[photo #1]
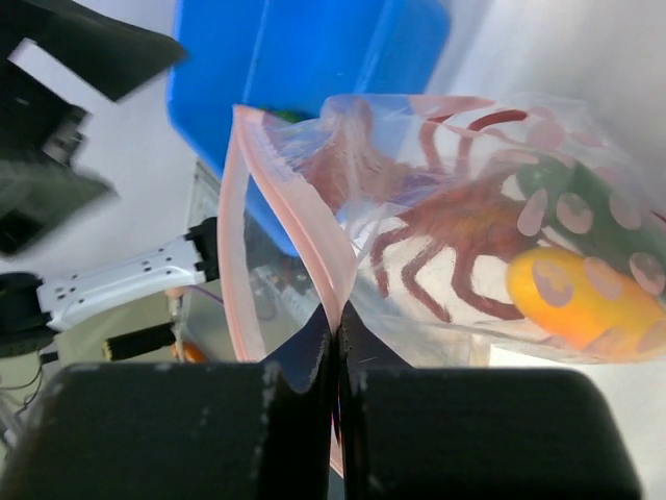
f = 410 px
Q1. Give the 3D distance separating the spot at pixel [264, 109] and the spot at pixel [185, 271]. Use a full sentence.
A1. The actual distance between the spot at pixel [264, 109] and the spot at pixel [185, 271] is close to 290 mm.

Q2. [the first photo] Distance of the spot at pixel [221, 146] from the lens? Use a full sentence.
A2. In camera coordinates, the spot at pixel [221, 146] has a depth of 601 mm.

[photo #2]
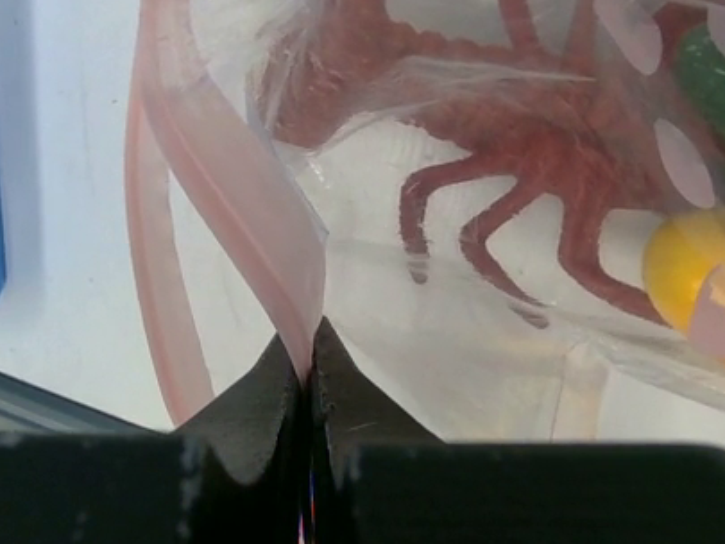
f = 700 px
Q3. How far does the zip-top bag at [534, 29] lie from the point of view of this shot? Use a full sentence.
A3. The camera sees the zip-top bag at [534, 29] at a depth of 287 mm.

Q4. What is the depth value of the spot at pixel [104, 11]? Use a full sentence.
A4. The camera sees the spot at pixel [104, 11] at a depth of 341 mm.

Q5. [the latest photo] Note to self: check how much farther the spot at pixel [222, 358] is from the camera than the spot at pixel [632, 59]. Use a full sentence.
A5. The difference in camera distance, the spot at pixel [222, 358] minus the spot at pixel [632, 59], is 160 mm.

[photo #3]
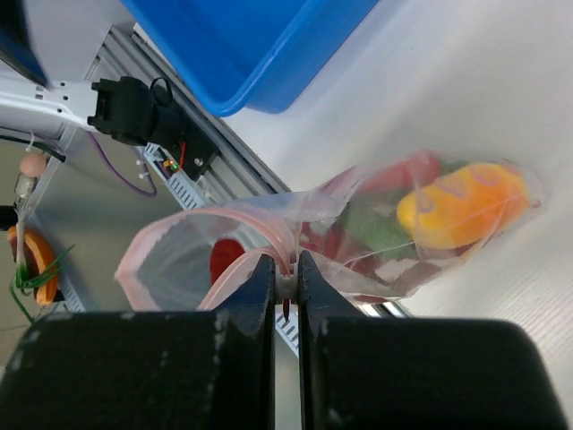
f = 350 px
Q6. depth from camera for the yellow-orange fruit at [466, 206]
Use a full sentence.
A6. Relative to the camera, the yellow-orange fruit at [466, 206] sits at a depth of 321 mm.

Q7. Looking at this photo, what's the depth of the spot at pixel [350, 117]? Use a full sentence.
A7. The range from the camera to the spot at pixel [350, 117] is 462 mm.

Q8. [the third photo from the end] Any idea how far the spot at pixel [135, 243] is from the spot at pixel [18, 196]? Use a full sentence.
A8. The 3D distance between the spot at pixel [135, 243] and the spot at pixel [18, 196] comes to 736 mm.

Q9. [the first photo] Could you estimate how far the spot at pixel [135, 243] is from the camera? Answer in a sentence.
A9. The distance between the camera and the spot at pixel [135, 243] comes out to 877 mm.

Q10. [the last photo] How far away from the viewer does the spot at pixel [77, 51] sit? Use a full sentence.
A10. The camera sees the spot at pixel [77, 51] at a depth of 705 mm.

